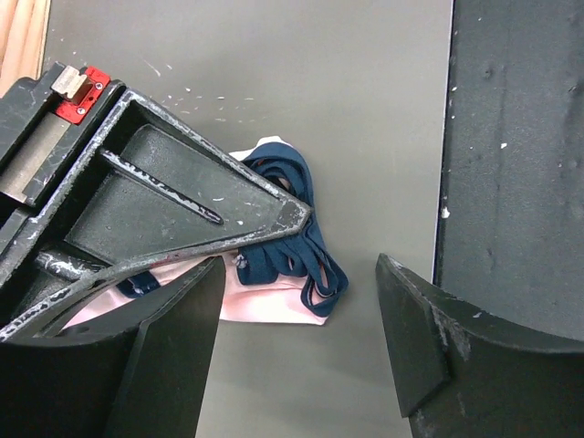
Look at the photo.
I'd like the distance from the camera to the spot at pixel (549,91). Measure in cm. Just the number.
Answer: 13.1
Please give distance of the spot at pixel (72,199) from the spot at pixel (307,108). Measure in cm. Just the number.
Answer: 11.0
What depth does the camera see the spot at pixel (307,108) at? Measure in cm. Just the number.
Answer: 17.5
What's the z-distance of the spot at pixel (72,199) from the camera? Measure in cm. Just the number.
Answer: 11.7
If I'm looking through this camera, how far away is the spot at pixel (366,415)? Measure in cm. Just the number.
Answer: 14.9
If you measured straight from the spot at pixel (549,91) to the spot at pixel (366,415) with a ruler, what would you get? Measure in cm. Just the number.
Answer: 14.7
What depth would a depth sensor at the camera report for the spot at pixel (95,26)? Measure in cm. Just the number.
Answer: 24.9
